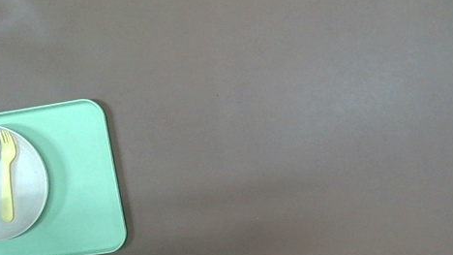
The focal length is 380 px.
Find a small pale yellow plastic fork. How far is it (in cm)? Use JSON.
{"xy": [7, 143], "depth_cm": 63.3}
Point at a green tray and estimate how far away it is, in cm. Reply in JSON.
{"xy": [80, 223], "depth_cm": 64.7}
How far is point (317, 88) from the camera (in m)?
0.612
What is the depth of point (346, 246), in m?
0.631
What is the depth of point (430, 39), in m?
0.596
